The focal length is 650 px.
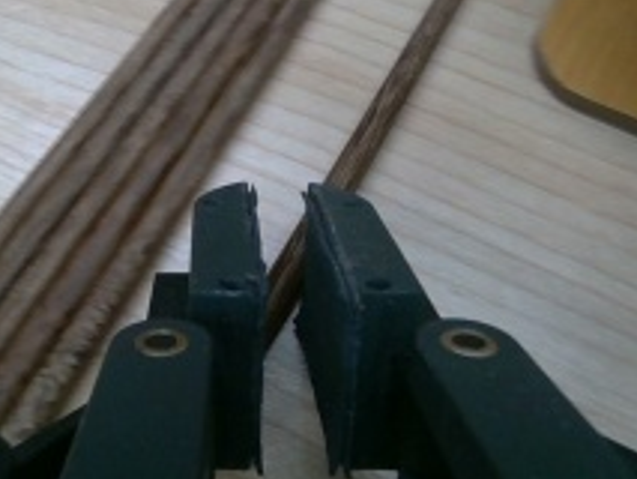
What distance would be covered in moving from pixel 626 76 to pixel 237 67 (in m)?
0.073

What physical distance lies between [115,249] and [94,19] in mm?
56

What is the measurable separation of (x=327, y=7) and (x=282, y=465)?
0.091 meters

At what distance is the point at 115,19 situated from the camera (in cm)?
13.5

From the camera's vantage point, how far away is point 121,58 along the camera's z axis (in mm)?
132

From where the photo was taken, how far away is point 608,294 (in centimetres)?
11.8

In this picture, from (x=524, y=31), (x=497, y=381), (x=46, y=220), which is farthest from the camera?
(x=524, y=31)

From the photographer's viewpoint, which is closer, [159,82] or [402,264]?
[402,264]

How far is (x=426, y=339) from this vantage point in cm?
7.3

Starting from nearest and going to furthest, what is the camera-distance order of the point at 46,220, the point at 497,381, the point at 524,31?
the point at 497,381 < the point at 46,220 < the point at 524,31

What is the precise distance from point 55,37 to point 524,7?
10.0cm

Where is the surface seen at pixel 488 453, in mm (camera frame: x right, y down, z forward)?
(14, 18, 58)

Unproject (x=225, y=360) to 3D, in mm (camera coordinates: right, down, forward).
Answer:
(-11, 14, 76)

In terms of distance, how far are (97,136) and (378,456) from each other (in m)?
0.079

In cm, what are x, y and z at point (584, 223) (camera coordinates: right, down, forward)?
(4.6, -0.3, 12.2)

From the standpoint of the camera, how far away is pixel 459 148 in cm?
12.7

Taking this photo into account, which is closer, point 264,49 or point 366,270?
point 366,270

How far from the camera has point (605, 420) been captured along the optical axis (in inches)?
4.37

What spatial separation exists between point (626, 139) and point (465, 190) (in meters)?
0.032

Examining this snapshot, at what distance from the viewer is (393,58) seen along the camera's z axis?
0.134m

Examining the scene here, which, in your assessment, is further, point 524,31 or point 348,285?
point 524,31

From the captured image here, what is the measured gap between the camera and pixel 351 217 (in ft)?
0.296

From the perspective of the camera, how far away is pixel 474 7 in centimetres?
13.9
